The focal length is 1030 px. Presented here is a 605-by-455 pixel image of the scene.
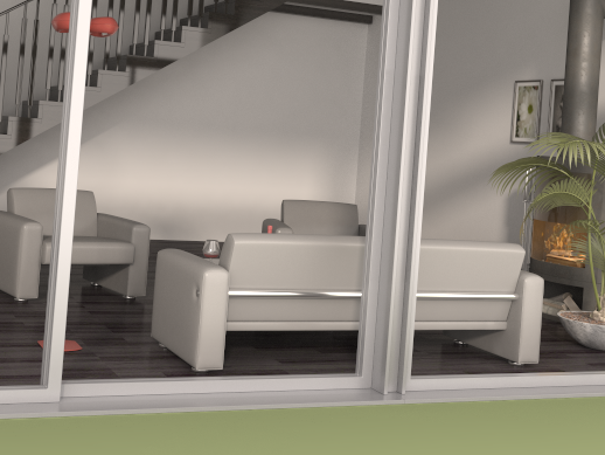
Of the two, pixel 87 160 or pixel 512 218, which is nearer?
pixel 512 218

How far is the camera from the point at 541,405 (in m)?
5.22

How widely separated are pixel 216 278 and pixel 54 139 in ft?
20.7

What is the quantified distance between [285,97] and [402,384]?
24.0 feet

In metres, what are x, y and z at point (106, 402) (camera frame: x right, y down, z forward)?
(-0.84, 0.75, 4.54)

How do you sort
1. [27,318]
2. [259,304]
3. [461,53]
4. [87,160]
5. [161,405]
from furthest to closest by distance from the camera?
[87,160] > [461,53] > [27,318] > [259,304] > [161,405]

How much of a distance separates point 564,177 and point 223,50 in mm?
5518

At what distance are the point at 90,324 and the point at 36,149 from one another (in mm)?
5021

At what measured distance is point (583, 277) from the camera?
25.5ft

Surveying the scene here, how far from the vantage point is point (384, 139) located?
5.09 meters

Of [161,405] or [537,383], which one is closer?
[161,405]

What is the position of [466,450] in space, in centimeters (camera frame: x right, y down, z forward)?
(67, 90, 433)

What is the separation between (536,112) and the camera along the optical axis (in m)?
9.32

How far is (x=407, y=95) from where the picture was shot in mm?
4969

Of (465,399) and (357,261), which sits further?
(357,261)

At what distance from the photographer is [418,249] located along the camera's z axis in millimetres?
5143

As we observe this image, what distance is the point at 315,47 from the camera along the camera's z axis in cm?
1213

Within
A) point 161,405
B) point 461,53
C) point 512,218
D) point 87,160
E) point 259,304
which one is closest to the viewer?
point 161,405

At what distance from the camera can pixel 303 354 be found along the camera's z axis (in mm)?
5969

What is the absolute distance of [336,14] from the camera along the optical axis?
1208 cm

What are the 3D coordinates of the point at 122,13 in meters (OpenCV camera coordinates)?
(-1.80, -2.13, 10.16)

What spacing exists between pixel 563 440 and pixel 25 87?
25.6 ft

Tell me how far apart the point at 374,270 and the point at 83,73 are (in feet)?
5.68
